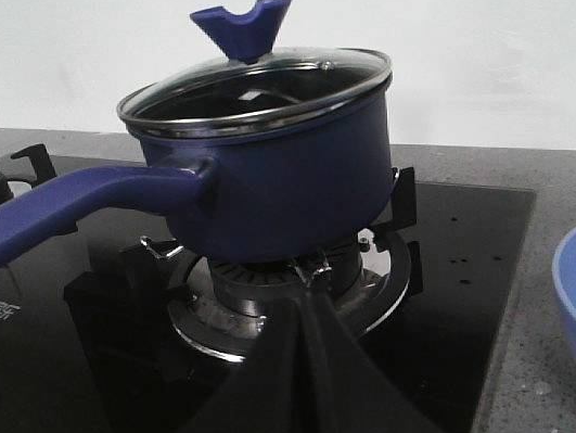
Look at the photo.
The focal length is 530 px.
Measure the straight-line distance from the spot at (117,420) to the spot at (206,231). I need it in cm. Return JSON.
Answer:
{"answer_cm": 11.6}
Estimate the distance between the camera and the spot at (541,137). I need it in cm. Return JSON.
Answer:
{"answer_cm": 53.8}
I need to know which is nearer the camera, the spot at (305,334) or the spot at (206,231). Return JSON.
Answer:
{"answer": "spot at (305,334)"}
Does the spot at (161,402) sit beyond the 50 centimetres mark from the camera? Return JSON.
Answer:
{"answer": false}
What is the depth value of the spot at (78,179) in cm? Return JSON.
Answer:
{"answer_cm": 21.9}
